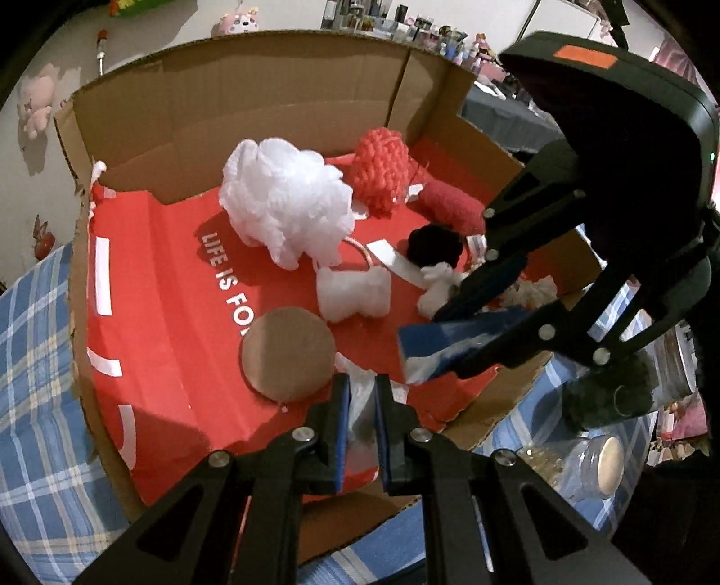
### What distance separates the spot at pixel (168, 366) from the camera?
11.9 centimetres

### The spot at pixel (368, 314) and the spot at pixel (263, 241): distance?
7.7 centimetres

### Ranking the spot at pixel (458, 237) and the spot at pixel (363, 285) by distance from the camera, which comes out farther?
the spot at pixel (458, 237)

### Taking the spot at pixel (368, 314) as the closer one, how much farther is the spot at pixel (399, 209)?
7.5 centimetres

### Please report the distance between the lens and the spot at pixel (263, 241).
14.6 centimetres

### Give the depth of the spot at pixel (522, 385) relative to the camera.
14.2 centimetres

